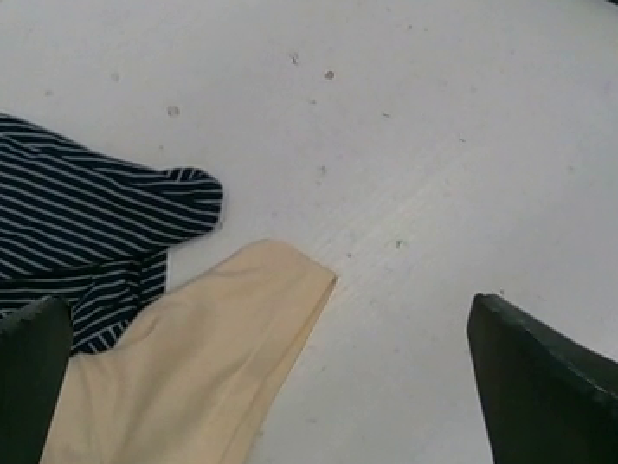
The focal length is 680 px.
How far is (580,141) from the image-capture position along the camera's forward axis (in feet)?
1.499

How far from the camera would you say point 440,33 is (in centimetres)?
47.1

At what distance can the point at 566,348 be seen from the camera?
0.358 ft

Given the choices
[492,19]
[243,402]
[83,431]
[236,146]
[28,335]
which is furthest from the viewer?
[492,19]

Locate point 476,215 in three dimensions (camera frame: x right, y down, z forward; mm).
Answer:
(108, -11, 435)

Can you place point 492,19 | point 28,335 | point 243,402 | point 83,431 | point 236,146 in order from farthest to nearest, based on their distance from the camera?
point 492,19
point 236,146
point 243,402
point 83,431
point 28,335

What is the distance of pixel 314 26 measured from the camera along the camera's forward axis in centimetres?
46.4

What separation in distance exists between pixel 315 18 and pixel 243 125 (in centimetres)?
9.8

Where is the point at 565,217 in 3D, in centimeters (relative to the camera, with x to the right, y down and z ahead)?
(16.7, -1.0, 44.0)

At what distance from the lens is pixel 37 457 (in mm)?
130

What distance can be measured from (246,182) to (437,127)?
0.133 m

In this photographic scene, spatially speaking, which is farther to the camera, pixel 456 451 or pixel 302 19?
pixel 302 19

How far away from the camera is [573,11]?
0.487 meters

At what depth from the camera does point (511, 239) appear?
432mm

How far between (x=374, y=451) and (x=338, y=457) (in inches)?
0.83

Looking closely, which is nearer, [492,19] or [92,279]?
[92,279]

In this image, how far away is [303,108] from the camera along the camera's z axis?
1.461 ft

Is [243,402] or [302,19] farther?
[302,19]

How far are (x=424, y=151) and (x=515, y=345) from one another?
336mm

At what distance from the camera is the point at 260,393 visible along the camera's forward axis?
386 mm

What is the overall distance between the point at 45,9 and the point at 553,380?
1.456 ft

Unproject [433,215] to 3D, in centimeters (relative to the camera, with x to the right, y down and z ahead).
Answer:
(8.0, -1.1, 43.2)

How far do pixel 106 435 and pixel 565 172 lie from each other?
325 mm
